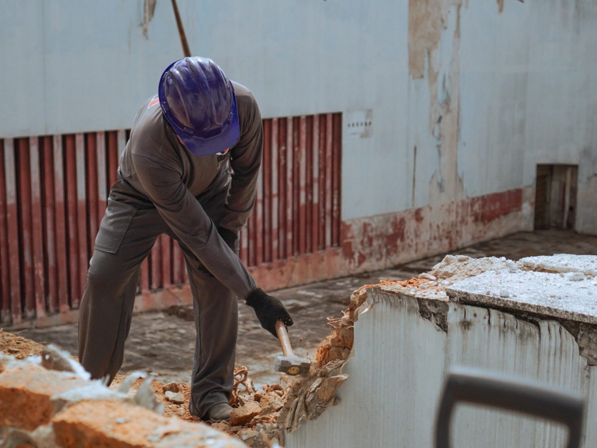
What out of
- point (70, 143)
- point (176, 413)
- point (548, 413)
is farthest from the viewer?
point (70, 143)

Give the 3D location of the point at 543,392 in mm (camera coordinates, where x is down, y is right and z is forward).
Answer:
(293, 426, 2809)

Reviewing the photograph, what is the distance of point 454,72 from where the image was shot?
64.0 ft

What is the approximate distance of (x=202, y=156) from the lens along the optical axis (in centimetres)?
711

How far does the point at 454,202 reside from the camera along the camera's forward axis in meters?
20.2

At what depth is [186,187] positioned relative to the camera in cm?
695

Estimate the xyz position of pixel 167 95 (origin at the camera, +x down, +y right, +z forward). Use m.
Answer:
(-0.53, -0.54, 6.69)

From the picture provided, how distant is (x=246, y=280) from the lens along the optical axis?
7.10m

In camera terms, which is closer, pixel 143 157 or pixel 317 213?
pixel 143 157

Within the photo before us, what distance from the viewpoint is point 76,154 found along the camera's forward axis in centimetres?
1331

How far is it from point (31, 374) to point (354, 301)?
3090 mm

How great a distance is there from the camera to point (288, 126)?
16093mm

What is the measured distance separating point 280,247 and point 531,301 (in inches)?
414

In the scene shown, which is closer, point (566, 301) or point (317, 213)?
point (566, 301)

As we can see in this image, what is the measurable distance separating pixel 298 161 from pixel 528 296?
10.4m

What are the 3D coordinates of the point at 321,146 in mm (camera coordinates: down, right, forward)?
(-817, 242, 16893)

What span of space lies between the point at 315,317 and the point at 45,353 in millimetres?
10086

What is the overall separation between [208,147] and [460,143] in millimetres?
13510

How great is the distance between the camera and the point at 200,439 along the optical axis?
3.54 m

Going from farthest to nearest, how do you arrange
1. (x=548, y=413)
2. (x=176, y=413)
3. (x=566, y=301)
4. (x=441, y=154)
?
(x=441, y=154) → (x=176, y=413) → (x=566, y=301) → (x=548, y=413)

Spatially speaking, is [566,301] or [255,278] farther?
[255,278]

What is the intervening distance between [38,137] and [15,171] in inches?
13.8

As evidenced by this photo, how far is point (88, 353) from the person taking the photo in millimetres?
7572
